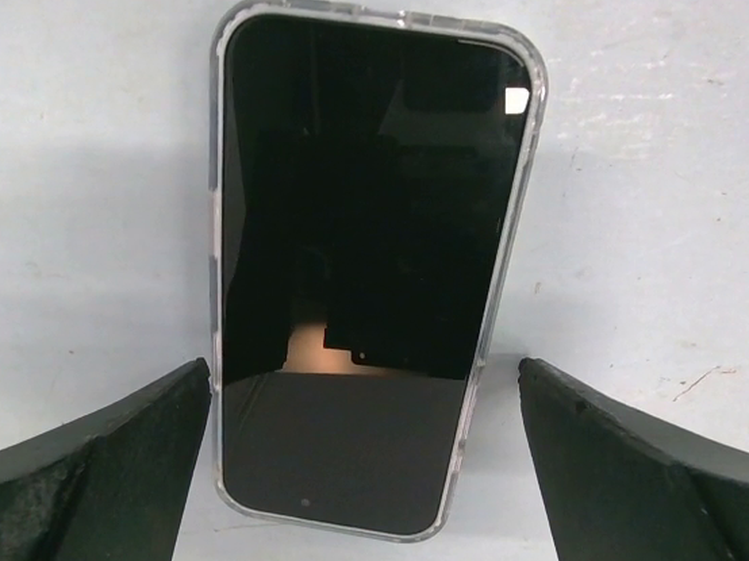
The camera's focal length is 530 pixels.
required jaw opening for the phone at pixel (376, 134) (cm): 7.4
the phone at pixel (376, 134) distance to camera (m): 0.122
